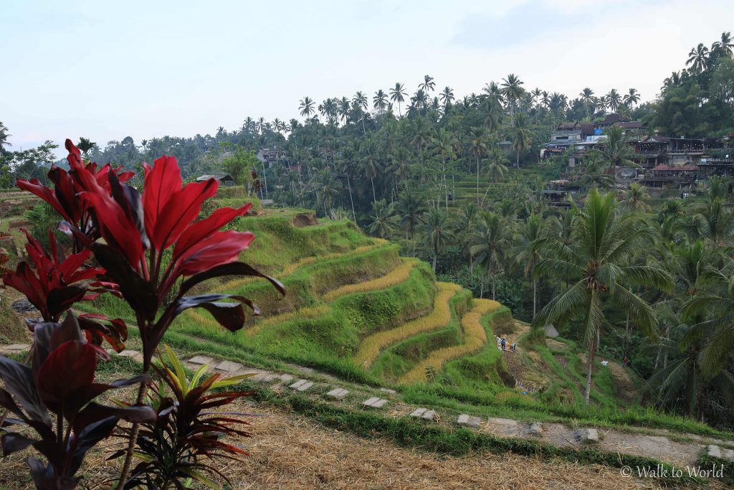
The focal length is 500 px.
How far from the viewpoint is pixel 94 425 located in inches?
78.7

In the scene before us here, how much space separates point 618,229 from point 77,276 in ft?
37.3

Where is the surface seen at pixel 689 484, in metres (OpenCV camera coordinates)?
(2.76, 2.05, 4.25)

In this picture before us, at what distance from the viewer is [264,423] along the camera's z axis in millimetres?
4789

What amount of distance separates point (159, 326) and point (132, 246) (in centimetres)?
32

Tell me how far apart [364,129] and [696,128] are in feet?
123

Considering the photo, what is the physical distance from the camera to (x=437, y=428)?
4.88m

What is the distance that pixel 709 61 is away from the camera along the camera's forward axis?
46.2 meters

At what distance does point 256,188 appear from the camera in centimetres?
2531

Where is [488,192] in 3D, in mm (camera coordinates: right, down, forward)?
(11399, -4909, 46656)

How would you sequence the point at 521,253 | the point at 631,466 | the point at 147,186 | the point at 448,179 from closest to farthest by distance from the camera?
the point at 147,186 → the point at 631,466 → the point at 521,253 → the point at 448,179

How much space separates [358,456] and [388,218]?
3422cm

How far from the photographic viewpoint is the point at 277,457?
4031mm

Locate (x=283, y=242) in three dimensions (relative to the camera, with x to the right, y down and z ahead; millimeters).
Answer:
(-3175, -82, 18906)

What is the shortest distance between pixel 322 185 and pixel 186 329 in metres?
36.2

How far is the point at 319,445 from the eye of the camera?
439 centimetres

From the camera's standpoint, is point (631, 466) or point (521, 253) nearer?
point (631, 466)

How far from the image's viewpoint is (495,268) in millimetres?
33375

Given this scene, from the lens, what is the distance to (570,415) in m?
5.98

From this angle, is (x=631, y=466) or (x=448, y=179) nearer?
(x=631, y=466)

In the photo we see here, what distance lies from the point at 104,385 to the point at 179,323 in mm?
9709

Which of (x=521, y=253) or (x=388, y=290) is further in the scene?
(x=521, y=253)

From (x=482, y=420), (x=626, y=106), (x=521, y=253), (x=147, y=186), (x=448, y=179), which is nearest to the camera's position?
(x=147, y=186)
